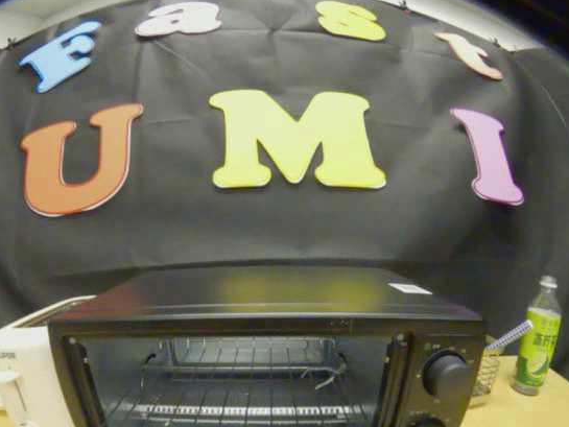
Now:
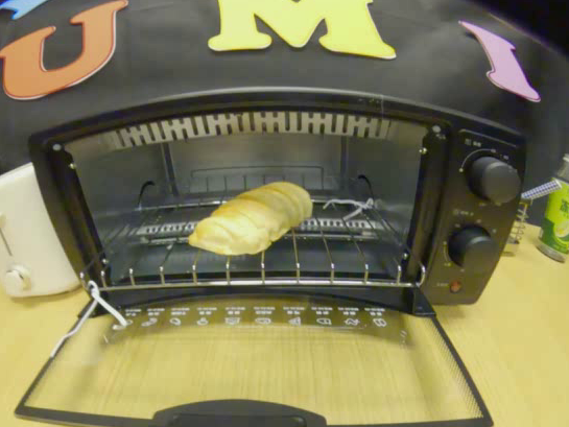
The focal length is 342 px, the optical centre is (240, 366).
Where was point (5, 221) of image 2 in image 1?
[22, 381]
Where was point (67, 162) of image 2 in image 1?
[81, 355]
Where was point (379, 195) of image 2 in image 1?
[353, 375]
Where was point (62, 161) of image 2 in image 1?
[76, 352]
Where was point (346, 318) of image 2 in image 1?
out of view
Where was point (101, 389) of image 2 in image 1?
out of view
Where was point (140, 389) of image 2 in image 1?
out of view
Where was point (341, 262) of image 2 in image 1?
out of view
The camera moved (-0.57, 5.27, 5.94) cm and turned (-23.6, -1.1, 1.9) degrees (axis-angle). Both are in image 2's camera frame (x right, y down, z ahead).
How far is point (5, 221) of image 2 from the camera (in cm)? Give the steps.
In image 1: (22, 381)
Lens distortion: too large to triangulate
Estimated depth ≈ 23.2 cm
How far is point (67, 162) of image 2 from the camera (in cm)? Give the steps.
In image 1: (81, 355)
Lens distortion: too large to triangulate
Estimated depth ≈ 16.8 cm
